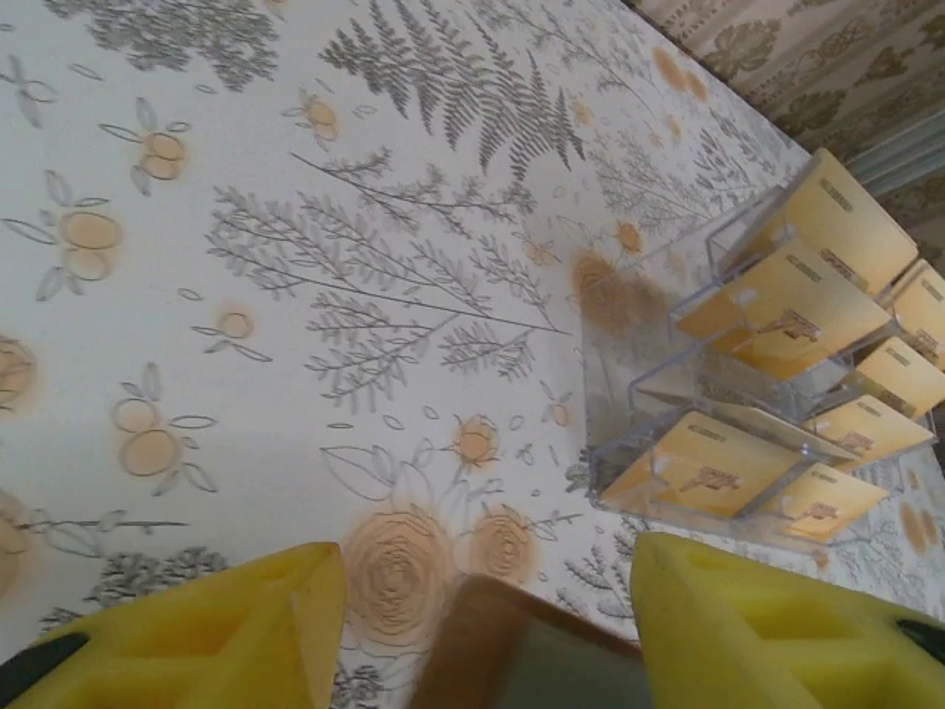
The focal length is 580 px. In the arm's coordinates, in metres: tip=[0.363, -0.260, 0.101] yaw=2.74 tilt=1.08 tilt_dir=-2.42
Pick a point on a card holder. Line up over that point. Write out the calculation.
Card holder: pixel (715, 470)
Spot straight below the gripper: (289, 597)
Offset right in the image ≈ 0.163 m
Offset up in the image ≈ 0.053 m
Image right, in the arm's axes = (cos(yaw), sin(yaw)) = (cos(2.74), sin(2.74)) = (-0.920, 0.391)
Image up, in the arm's axes = (-sin(yaw), cos(yaw)) = (-0.391, -0.920)
Move = offset right * image right + offset up * image up = 0.163 * (-0.920, 0.391) + 0.053 * (-0.391, -0.920) = (-0.171, 0.015) m
New position = tip + move = (0.363, -0.260) + (-0.171, 0.015) = (0.192, -0.245) m
Length of the move = sqrt((-0.171)^2 + 0.015^2) = 0.172 m
Already lined up (within 0.02 m)? 0.172 >= 0.02, so no
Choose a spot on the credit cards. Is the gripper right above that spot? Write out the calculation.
Credit cards: pixel (768, 297)
Spot straight below the gripper: (289, 597)
Offset right in the image ≈ 0.142 m
Offset up in the image ≈ 0.107 m
Image right, in the arm's axes = (cos(yaw), sin(yaw)) = (cos(2.74), sin(2.74)) = (-0.920, 0.391)
Image up, in the arm's axes = (-sin(yaw), cos(yaw)) = (-0.391, -0.920)
Move = offset right * image right + offset up * image up = 0.142 * (-0.920, 0.391) + 0.107 * (-0.391, -0.920) = (-0.172, -0.043) m
New position = tip + move = (0.363, -0.260) + (-0.172, -0.043) = (0.191, -0.303) m
Length of the move = sqrt((-0.172)^2 + (-0.043)^2) = 0.177 m
Lined up (within 0.02 m)? 0.177 >= 0.02, so no
